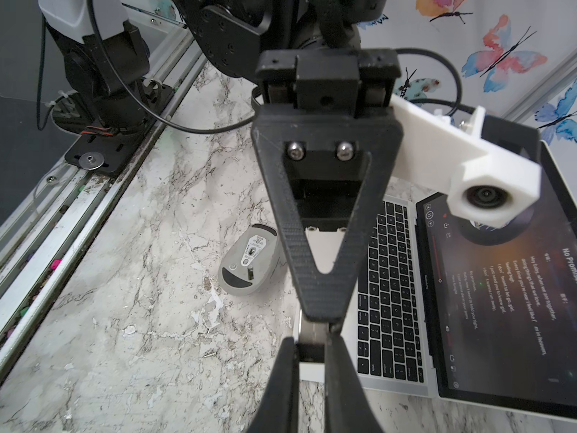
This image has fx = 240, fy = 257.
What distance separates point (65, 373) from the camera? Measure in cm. 27.4 cm
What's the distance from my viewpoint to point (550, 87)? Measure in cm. 47.4 cm
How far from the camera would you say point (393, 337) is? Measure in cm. 34.3 cm
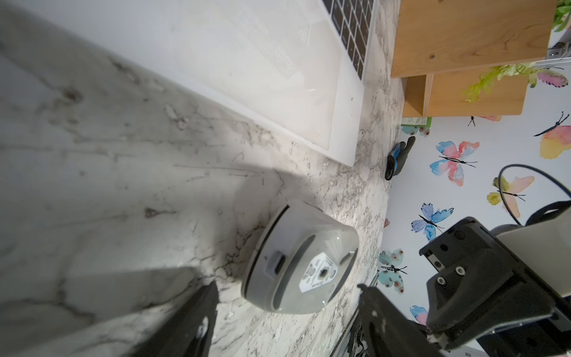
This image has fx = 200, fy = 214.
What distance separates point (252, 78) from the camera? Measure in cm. 9.7 cm
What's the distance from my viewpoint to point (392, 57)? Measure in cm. 42.0 cm
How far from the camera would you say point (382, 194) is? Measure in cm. 59.5 cm
